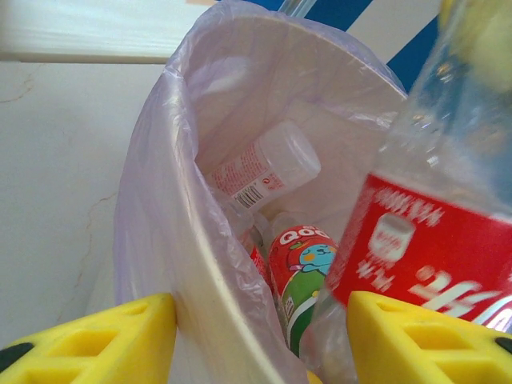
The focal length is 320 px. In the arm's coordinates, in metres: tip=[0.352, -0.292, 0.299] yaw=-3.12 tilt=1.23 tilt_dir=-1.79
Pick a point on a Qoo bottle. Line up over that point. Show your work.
Qoo bottle: at (308, 264)
Where the gripper would land: below the picture
Error right in the picture: about 0.081 m
Error up in the picture: about 0.065 m
Picture right, in the arm's axes = (cos(yaw), sin(yaw)) = (cos(-3.12), sin(-3.12)) = (-1.000, -0.022)
Picture up, in the arm's axes = (-sin(yaw), cos(yaw)) = (0.022, -1.000)
Move = error right * picture right + error up * picture up = 0.081 * (-1.000, -0.022) + 0.065 * (0.022, -1.000) = (-0.080, -0.067) m
New position = tip + move = (0.352, -0.292) + (-0.080, -0.067) = (0.272, -0.359) m
Distance to move = sqrt((-0.080)^2 + (-0.067)^2) = 0.104 m
Lined up before moving (within 0.02 m)? 0.104 >= 0.02, so no
